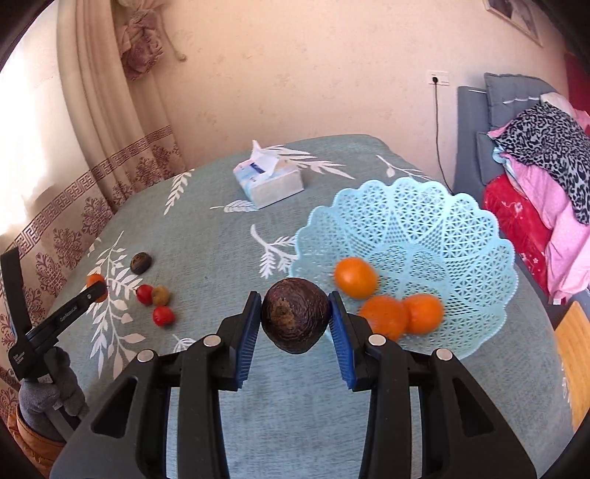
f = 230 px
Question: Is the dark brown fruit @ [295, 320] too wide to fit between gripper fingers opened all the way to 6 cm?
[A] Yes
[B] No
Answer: B

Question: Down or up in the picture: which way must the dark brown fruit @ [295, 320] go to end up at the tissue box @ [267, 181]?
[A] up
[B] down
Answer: A

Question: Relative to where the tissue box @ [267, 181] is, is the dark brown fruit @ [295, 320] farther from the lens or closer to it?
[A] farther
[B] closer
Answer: B

